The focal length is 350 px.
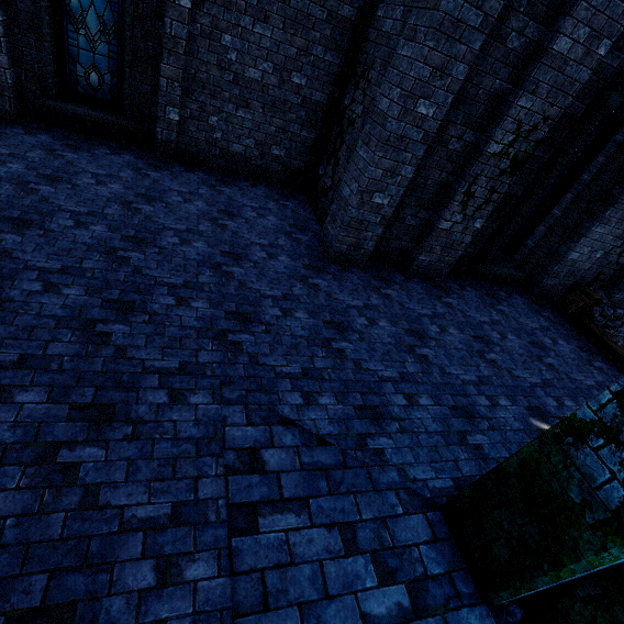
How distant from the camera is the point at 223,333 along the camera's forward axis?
4507 millimetres

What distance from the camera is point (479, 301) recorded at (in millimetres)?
7862

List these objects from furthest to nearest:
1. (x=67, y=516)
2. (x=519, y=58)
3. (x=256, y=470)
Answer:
(x=519, y=58) > (x=256, y=470) > (x=67, y=516)

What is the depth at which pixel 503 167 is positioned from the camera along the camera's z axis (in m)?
6.34

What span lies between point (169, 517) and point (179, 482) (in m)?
0.28

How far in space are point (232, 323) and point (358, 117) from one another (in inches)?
195

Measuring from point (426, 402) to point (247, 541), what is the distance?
9.66ft

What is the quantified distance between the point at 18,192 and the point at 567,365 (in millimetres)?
10038

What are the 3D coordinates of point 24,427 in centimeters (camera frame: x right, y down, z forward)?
(-245, 98, 291)

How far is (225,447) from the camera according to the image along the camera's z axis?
3.45 meters

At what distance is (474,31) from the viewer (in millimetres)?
4747

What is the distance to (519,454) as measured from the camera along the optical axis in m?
3.06

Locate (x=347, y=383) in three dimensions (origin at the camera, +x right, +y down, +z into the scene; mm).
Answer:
(456, 930, 4627)

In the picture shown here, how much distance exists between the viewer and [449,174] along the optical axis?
21.3 ft

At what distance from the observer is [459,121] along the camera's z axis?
19.2ft

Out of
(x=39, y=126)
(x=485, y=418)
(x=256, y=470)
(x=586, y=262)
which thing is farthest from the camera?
(x=586, y=262)

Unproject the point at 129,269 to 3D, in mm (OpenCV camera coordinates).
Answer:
(-2544, -593, 4756)

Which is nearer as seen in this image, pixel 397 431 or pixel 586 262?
pixel 397 431

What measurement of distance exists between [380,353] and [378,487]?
204 cm

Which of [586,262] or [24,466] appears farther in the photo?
[586,262]

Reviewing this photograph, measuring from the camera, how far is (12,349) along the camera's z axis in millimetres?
3355

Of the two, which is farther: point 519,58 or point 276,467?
point 519,58

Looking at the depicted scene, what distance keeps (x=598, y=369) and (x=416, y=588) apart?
654cm
